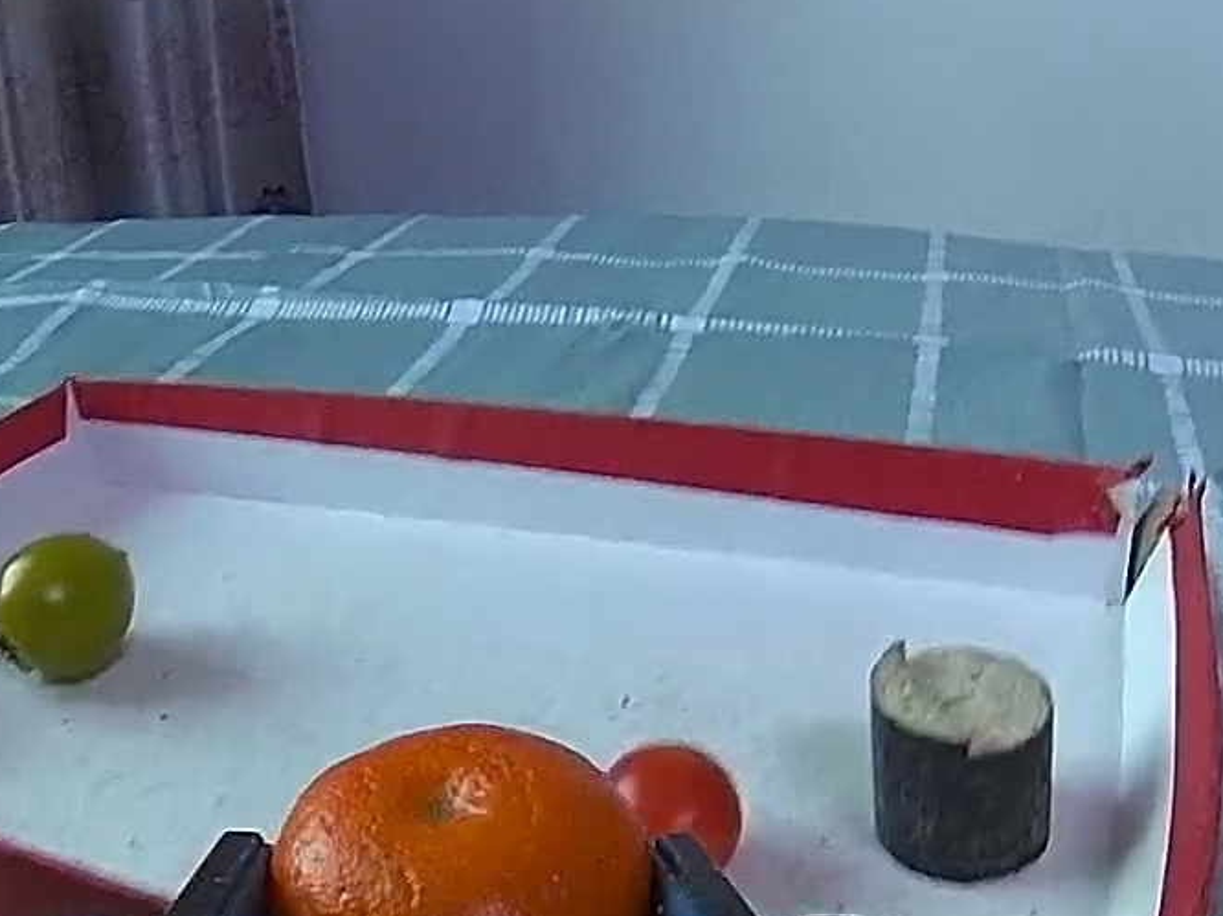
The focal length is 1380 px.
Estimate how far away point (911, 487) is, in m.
0.33
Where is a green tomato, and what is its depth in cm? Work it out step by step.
Pixel: (59, 610)
Edge pixels: (31, 670), (97, 539)
Span in the image = √((97 - 31)² + (670 - 539)²) = 147 px
Physical span ≈ 3.5 cm
Distance = focal length · physical span / span in the image = 1380 · 3.5 / 147 = 32.9 cm
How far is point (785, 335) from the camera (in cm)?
50.9
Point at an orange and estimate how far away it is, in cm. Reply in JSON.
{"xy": [456, 883], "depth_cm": 12.3}
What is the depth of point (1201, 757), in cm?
21.4
